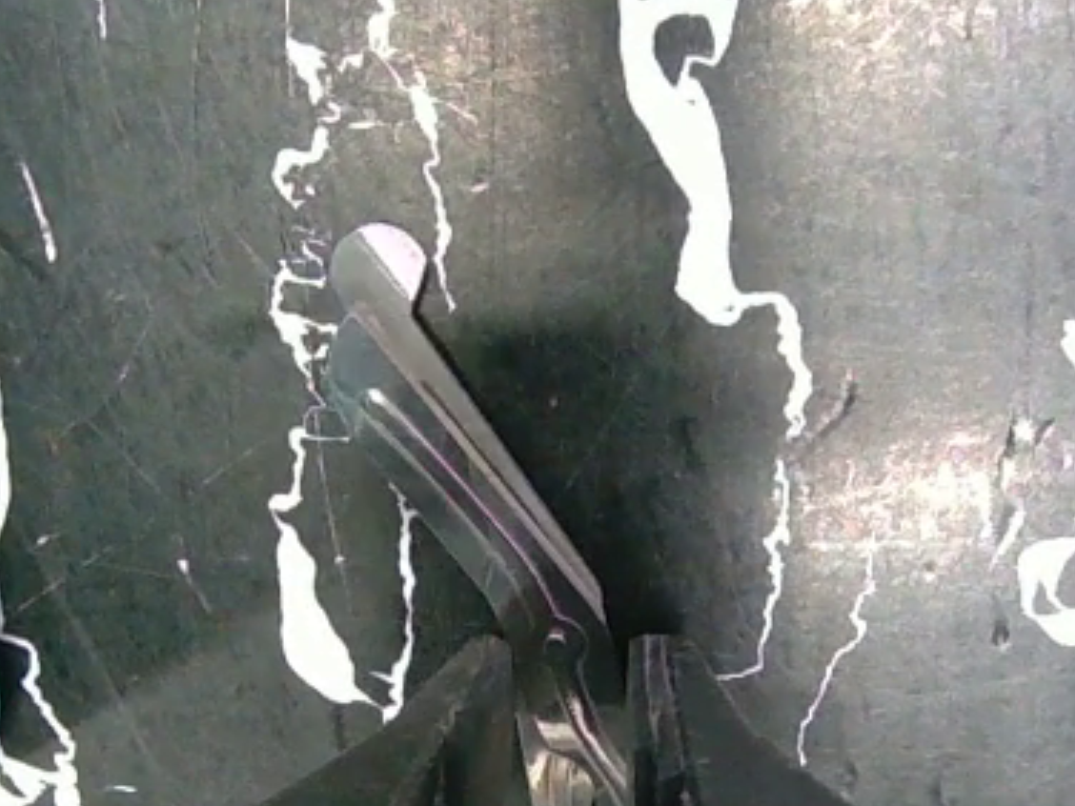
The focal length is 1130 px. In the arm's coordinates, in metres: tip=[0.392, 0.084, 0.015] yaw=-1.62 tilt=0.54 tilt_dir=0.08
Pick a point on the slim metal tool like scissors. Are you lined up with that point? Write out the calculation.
Slim metal tool like scissors: pixel (444, 444)
Spot straight below the gripper: (570, 652)
Error right in the image ≈ -0.015 m
Error up in the image ≈ 0.028 m
Image right, in the arm's axes = (cos(yaw), sin(yaw)) = (cos(-1.62), sin(-1.62)) = (-0.049, -0.999)
Image up, in the arm's axes = (-sin(yaw), cos(yaw)) = (0.999, -0.049)
Move = error right * image right + error up * image up = -0.015 * (-0.049, -0.999) + 0.028 * (0.999, -0.049) = (0.029, 0.014) m
Target = tip + move = (0.392, 0.084) + (0.029, 0.014) = (0.421, 0.098) m
Distance to move = sqrt(0.029^2 + 0.014^2) = 0.032 m
Lined up (within 0.02 m)? 0.032 >= 0.02, so no
